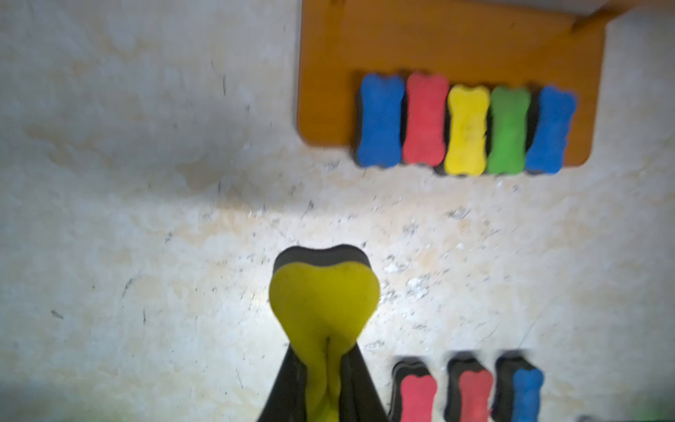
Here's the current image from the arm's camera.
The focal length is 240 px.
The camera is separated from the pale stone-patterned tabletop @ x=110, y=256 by 8.4 in.
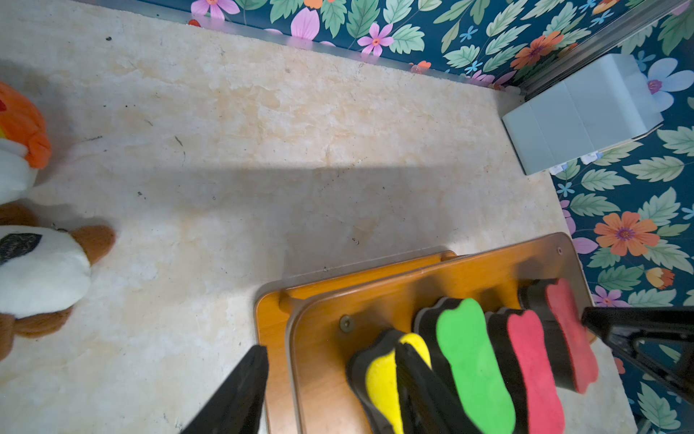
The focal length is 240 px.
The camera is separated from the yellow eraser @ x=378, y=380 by 4.3 in.
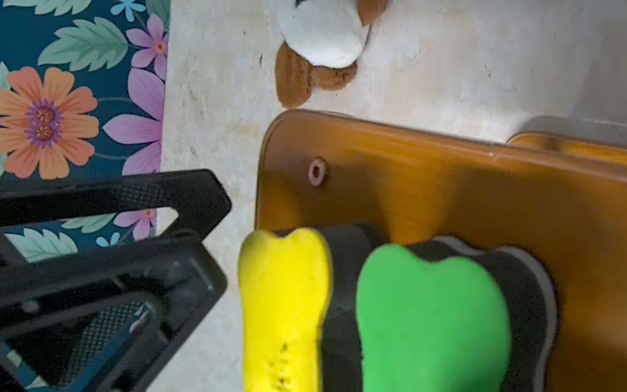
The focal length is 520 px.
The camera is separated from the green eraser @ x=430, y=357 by 3.9 in.
